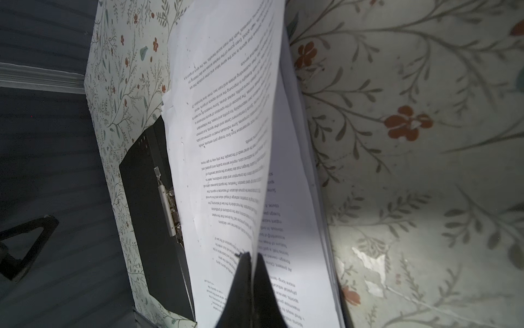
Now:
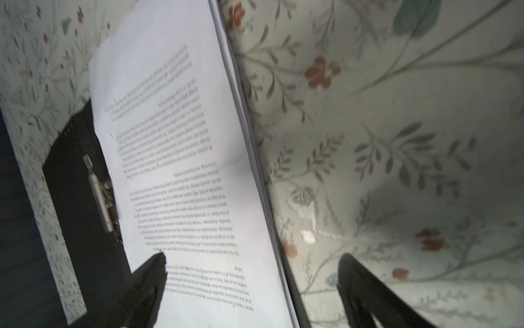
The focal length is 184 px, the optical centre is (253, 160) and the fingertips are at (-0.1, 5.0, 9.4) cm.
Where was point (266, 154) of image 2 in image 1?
[330, 195]
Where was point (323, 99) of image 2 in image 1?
[407, 151]
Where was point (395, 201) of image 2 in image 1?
[499, 282]
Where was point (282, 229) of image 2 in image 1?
[343, 273]
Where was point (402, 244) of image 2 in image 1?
out of view
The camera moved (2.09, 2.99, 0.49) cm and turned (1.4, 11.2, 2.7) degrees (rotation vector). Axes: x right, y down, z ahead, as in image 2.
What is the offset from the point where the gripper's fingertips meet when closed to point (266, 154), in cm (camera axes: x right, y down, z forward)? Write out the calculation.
In image 1: (330, 195)
Lens distortion: small
With the camera's turn undone = (330, 195) rotated by (-1.4, -11.2, -2.7) degrees = (292, 195)
Disparity in y = 195 - 154 = 41 px
Pixels from centre = 195 - 160 = 35 px
Depth = (focal length · move down - pixels from centre · move ahead) / disparity = (184 · 2.99 - 35 · 0.49) / 41 = (550.16 - 17.15) / 41 = 533.01 / 41 = 13.0 cm
Right of the camera = (x - centre x) · depth / focal length = (266 - 253) · 13.0 / 184 = 0.9 cm
Down from the camera = (y - centre y) · depth / focal length = (154 - 160) · 13.0 / 184 = -0.4 cm
From the fingertips = (right, down, depth) - fingertips = (0.9, -0.4, 13.0) - (-0.1, 5.0, 9.4) = (1.0, -5.4, 3.6) cm
Between the fingers? no
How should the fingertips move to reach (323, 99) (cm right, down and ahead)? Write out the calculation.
In image 1: (407, 151)
Lens distortion: small
With the camera's turn undone = (407, 151) rotated by (-1.4, -11.2, -2.7) degrees = (353, 151)
Disparity in y = 151 - 99 = 52 px
Pixels from centre = 151 - 160 = -9 px
Depth = (focal length · move down - pixels from centre · move ahead) / disparity = (184 · 2.99 - (-9) · 0.49) / 52 = (550.16 - (-4.41)) / 52 = 554.57 / 52 = 10.7 cm
Right of the camera ≈ 4.1 cm
Down from the camera ≈ -3.3 cm
From the fingertips = (right, down, depth) - fingertips = (4.1, -3.3, 10.7) - (-0.1, 5.0, 9.4) = (4.2, -8.3, 1.3) cm
Between the fingers? no
